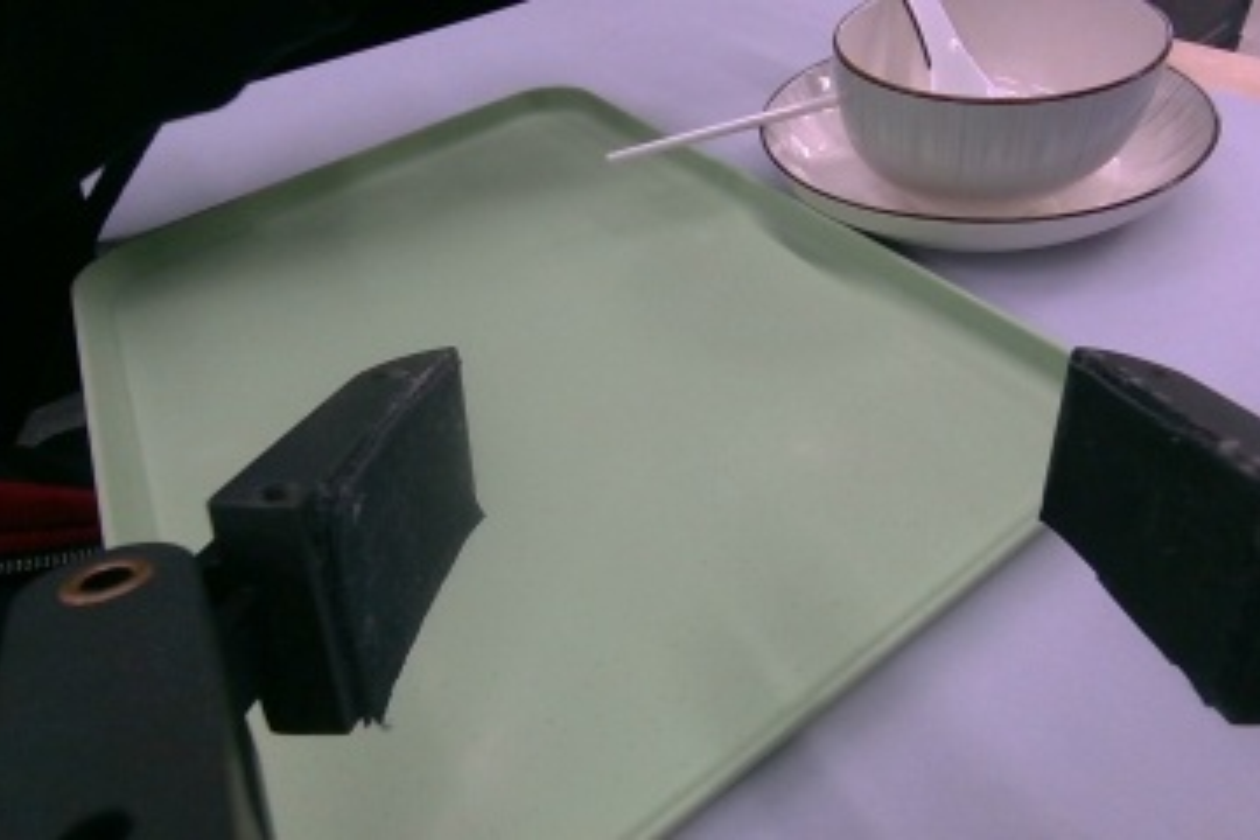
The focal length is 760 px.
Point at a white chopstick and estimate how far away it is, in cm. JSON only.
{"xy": [642, 148], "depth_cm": 35.2}
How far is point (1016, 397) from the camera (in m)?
0.238
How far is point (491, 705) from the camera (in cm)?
18.6
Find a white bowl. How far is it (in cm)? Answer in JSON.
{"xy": [1072, 54], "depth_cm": 29.8}
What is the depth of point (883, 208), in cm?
30.5
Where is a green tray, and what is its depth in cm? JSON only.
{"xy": [764, 411], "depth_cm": 24.7}
